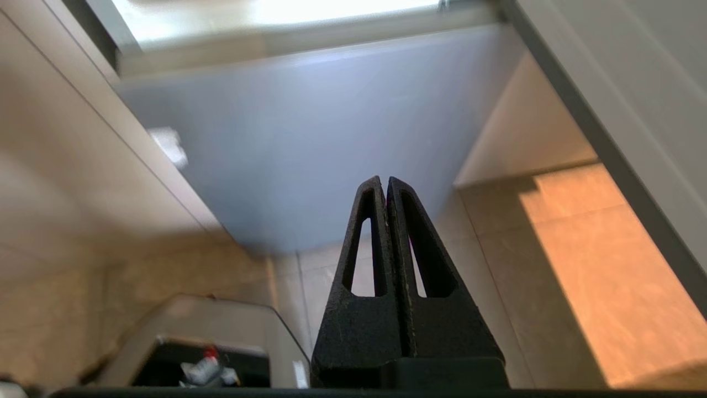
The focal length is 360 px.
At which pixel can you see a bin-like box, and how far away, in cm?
(204, 354), 85.4 cm

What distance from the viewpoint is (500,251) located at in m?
1.168

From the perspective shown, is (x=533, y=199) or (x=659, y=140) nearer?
(x=659, y=140)

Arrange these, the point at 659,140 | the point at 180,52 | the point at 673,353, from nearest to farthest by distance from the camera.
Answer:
the point at 659,140 → the point at 180,52 → the point at 673,353

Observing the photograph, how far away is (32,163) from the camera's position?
0.670 meters

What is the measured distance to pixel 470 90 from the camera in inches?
25.12

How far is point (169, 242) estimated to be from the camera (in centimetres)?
110.8

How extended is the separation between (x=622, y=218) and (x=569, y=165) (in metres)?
0.249

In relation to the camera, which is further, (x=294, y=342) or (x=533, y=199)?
(x=533, y=199)

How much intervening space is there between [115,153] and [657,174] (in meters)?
0.842

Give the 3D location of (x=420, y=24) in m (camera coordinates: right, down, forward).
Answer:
(0.095, -0.254, 0.524)

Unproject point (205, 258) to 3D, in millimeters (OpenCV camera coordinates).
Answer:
(-502, 204, 1190)

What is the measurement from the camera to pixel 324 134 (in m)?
0.650

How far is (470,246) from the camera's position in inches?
46.34

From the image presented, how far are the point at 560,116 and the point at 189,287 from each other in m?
1.173

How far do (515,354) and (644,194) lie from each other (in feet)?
2.775

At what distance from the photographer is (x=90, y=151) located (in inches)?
26.63

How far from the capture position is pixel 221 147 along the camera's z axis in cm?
62.2
